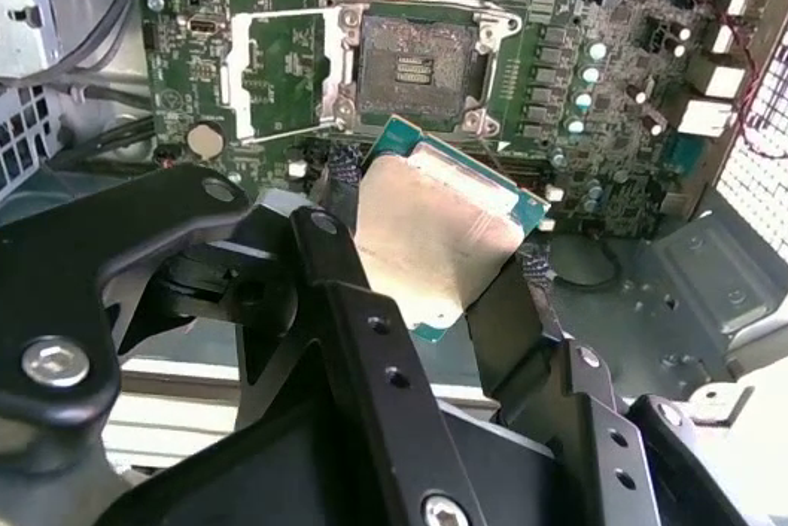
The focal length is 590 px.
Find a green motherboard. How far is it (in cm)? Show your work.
Location: (535, 40)
Endpoints: (151, 77), (684, 77)
Span in the image = 684 - 151 = 533 px
Physical span ~ 28.6 cm
Depth = focal length * physical span / span in the image = 590 * 28.6 / 533 = 31.7 cm
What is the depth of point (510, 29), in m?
0.300
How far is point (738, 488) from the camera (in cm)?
9.8
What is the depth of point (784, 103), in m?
0.261
